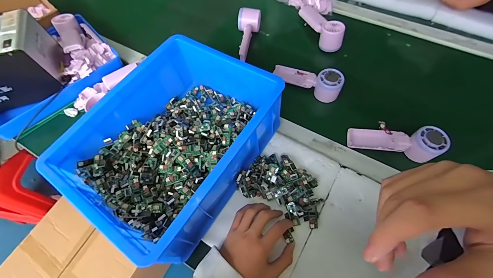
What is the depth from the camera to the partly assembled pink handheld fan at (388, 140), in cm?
47.4
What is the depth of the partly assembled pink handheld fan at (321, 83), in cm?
56.2
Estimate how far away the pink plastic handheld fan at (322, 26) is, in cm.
63.4
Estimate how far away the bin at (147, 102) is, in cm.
43.6
